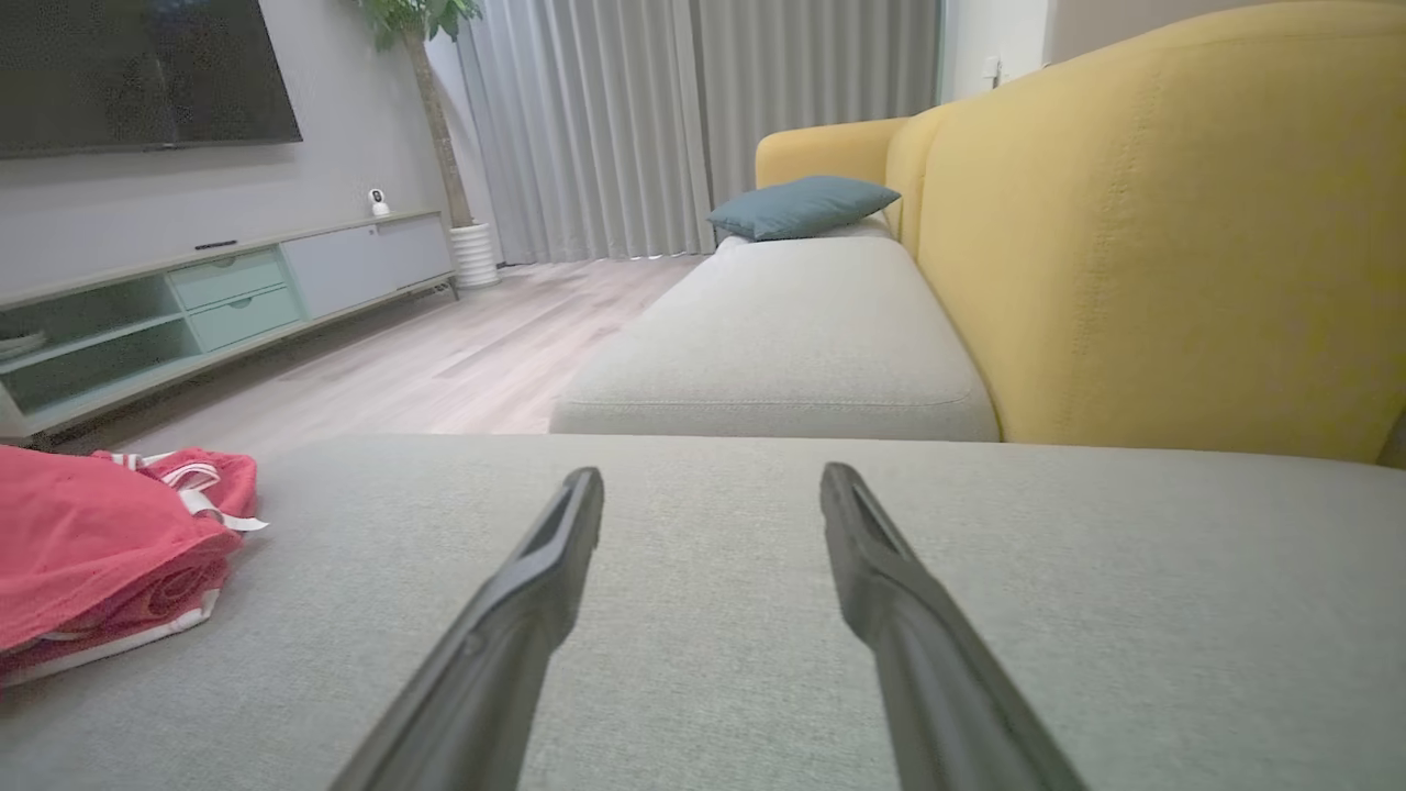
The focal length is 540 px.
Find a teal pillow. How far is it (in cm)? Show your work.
Pixel: (793, 210)
Edge pixels: (722, 228), (884, 187)
Span in the image = sqrt((884 - 722)^2 + (228 - 187)^2) = 167 px
Actual span ≈ 51.7 cm
Depth = focal length * actual span / span in the image = 540 * 51.7 / 167 = 167.2 cm
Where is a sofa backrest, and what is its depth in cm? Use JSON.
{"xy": [1164, 207], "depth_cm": 41.5}
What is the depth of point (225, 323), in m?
1.927
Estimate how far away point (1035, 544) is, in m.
0.304
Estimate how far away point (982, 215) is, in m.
0.769
